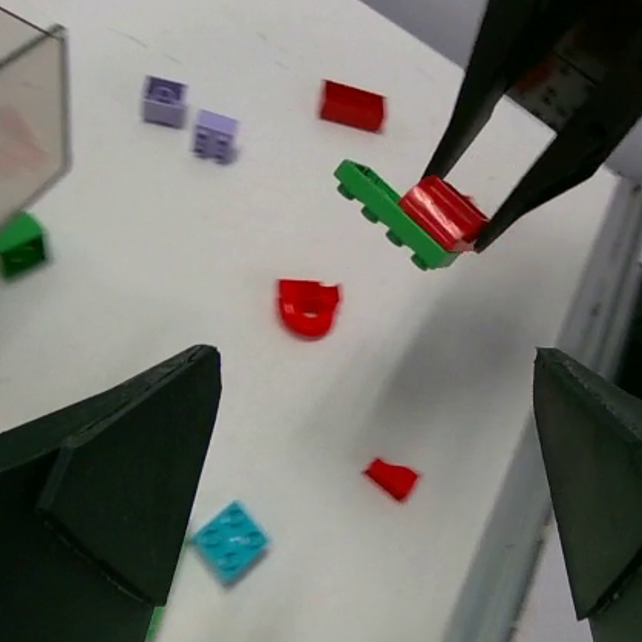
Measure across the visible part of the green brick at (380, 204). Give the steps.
Actual size ≈ 6.5 cm
Endpoints: (339, 165), (445, 265)
Apparent size = √((445 - 339)² + (265 - 165)²) = 146 px
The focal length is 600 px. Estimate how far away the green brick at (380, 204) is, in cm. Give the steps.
Depth = focal length · actual size / apparent size = 600 · 6.5 / 146 = 26.7 cm
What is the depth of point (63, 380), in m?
0.36
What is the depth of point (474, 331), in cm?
50.8
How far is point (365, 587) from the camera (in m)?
0.36
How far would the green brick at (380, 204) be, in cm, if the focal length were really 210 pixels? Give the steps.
Depth = focal length · actual size / apparent size = 210 · 6.5 / 146 = 9.3 cm
